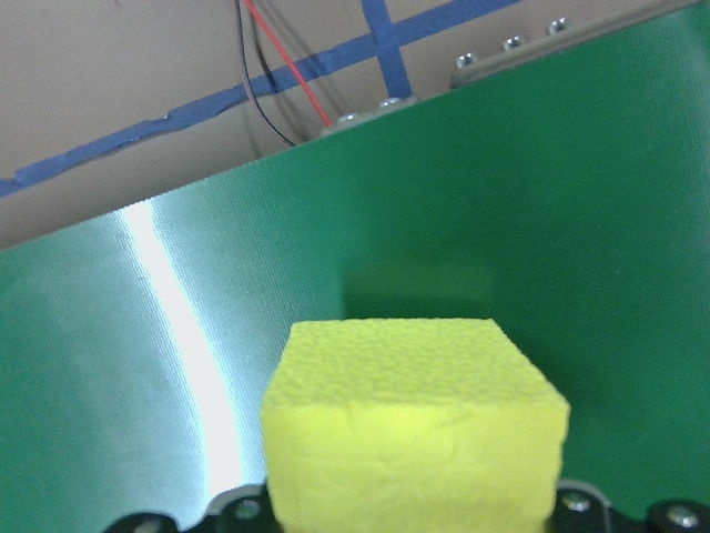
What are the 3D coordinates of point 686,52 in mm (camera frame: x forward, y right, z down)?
(142, 91, -59)

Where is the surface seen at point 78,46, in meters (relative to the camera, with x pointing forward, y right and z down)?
(0.241, -0.133, -0.104)

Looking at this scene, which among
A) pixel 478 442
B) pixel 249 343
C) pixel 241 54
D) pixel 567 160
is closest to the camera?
pixel 478 442

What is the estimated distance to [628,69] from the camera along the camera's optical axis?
14.5cm

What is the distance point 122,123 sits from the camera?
0.244 metres

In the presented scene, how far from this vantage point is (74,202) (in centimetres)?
25.5

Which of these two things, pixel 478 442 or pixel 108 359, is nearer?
pixel 478 442

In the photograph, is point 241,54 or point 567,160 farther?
point 241,54

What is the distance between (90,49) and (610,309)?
24.8cm

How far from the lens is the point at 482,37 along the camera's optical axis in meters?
0.215

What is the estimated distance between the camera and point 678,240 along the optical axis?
5.98 inches

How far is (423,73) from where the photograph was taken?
221 mm

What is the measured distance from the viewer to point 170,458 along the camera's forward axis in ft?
0.618

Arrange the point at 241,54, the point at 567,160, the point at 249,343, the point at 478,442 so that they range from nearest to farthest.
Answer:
1. the point at 478,442
2. the point at 567,160
3. the point at 249,343
4. the point at 241,54

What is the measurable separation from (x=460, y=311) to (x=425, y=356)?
0.045 m

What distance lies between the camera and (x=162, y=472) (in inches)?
7.46

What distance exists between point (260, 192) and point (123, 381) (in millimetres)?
87

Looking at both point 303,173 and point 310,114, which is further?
point 310,114

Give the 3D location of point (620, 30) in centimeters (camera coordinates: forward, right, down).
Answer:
(14.4, 7.4, -6.6)

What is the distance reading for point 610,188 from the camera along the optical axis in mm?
151

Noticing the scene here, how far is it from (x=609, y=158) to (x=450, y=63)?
3.70 inches

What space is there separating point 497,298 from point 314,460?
0.274ft

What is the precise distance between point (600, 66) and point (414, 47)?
0.094 metres
